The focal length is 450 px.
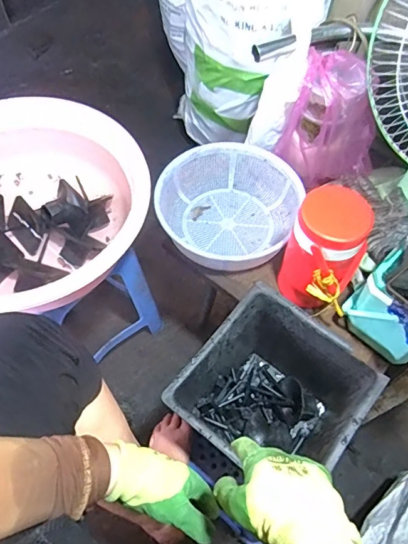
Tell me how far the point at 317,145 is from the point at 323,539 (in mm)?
694

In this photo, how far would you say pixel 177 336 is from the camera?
1.236 meters

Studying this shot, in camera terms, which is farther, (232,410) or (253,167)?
(253,167)

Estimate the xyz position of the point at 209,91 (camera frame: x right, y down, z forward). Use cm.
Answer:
(1.4, -50.2, 126.7)

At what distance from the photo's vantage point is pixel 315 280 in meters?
0.703

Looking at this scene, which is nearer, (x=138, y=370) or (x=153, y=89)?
(x=138, y=370)

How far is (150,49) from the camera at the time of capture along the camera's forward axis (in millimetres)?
1809

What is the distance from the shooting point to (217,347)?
69.3 centimetres

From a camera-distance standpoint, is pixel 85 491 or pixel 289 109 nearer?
pixel 85 491

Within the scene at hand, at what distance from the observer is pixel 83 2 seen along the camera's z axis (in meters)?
1.908

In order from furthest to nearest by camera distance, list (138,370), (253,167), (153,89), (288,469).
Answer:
1. (153,89)
2. (138,370)
3. (253,167)
4. (288,469)

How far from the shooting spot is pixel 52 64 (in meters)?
1.834

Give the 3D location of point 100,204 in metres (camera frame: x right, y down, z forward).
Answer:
(-0.185, -0.121, 0.813)

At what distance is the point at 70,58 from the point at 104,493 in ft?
5.996

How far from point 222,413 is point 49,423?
36.8 centimetres

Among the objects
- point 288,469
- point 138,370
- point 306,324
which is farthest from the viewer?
point 138,370

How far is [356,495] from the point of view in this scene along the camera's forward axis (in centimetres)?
109.0

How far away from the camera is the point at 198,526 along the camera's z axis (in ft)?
1.581

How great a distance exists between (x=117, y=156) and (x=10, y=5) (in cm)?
141.3

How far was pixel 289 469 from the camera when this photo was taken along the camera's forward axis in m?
0.386

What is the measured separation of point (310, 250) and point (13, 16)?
1.754 m

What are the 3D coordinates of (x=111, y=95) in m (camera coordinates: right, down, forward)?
(-0.355, -0.675, 1.739)

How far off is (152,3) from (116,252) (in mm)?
1764
